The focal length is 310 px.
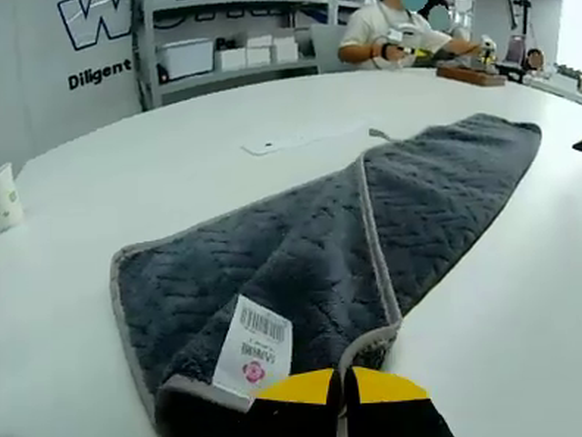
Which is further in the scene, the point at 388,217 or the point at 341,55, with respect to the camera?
the point at 341,55

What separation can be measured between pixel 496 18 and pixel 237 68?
5.389 meters

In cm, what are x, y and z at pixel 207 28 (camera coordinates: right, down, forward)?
(-77.7, -163.1, 228.1)

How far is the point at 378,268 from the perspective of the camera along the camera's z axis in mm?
205

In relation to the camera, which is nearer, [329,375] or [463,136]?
[329,375]

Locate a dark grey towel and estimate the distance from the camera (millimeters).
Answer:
[332,233], 232 millimeters

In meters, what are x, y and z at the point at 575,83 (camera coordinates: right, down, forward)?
(2.948, -1.541, 2.036)

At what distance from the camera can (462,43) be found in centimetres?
144.1

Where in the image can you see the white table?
(553, 321)

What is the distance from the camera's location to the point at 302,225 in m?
0.242

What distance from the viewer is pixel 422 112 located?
0.607 metres

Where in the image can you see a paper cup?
(2, 196)

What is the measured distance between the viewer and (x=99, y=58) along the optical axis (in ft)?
6.029

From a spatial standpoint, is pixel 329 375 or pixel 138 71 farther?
pixel 138 71

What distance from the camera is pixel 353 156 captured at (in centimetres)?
39.6

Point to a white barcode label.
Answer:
(256, 343)

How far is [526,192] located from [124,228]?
1.512 feet

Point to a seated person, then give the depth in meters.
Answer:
[391,27], 1.427 meters

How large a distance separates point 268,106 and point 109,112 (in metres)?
2.075

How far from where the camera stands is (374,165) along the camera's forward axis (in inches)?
13.31

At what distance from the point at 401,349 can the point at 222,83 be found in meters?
2.849

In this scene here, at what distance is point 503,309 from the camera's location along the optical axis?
0.549 ft
